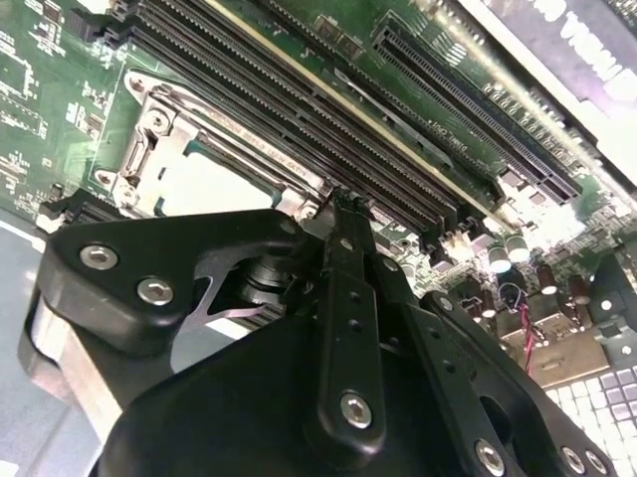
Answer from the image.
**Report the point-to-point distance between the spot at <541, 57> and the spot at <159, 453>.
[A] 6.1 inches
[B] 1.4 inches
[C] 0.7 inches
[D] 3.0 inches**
[D] 3.0 inches

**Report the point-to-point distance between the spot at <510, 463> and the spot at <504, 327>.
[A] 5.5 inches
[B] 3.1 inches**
[A] 5.5 inches

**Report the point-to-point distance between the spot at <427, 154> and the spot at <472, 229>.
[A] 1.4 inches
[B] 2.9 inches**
[A] 1.4 inches

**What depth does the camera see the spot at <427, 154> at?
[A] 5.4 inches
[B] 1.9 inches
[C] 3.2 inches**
[A] 5.4 inches

